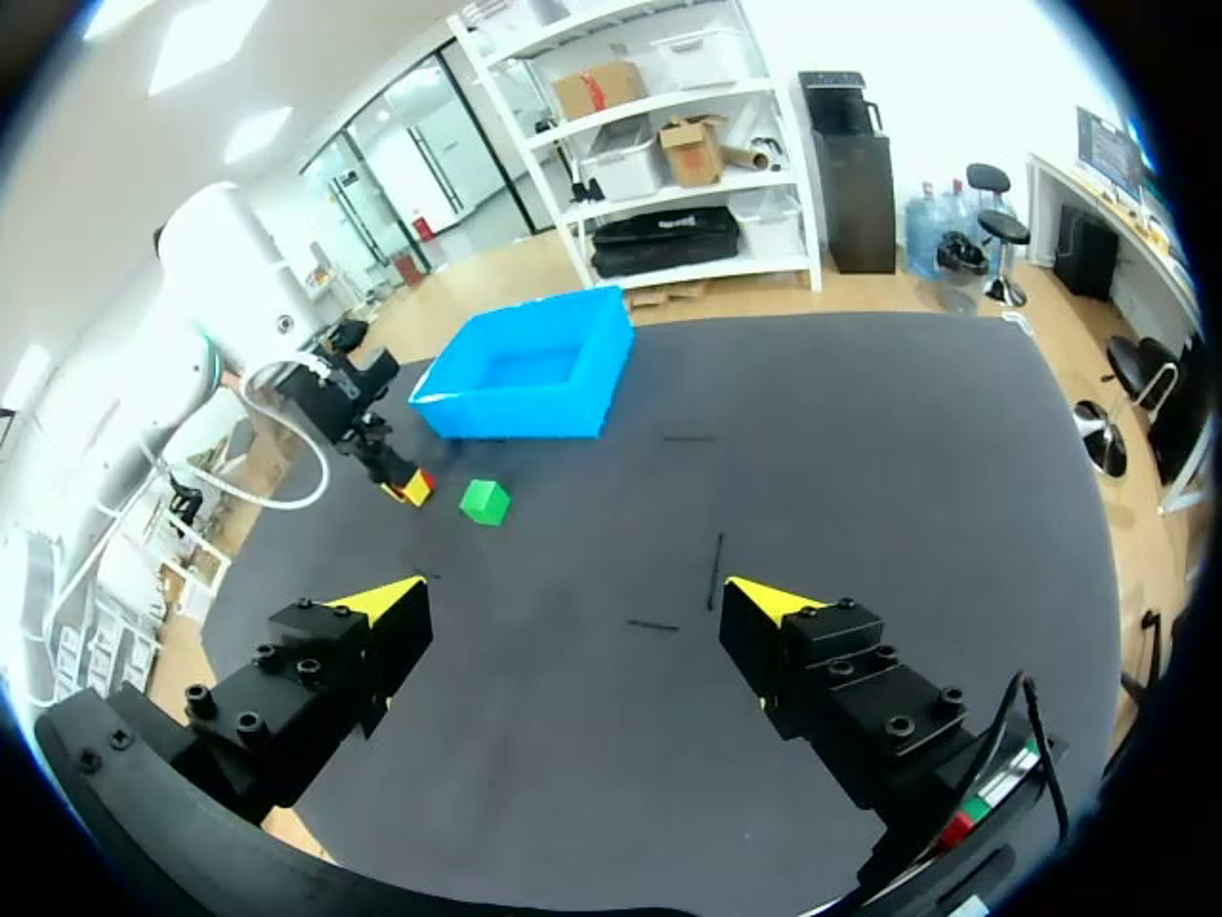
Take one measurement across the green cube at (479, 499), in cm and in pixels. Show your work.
Real size ~ 4.5 cm
Opposite edges: (464, 493), (508, 511)
Size in the image = sqrt((508 - 464)**2 + (511 - 493)**2) = 48 px
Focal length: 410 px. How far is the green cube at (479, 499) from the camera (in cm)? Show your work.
Depth = focal length * real size / size in the image = 410 * 4.5 / 48 = 38.4 cm
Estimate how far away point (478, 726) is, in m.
0.238
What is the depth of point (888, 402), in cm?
28.2
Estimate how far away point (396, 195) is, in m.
3.265
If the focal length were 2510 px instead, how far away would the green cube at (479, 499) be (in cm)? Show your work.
Depth = focal length * real size / size in the image = 2510 * 4.5 / 48 = 235.3 cm
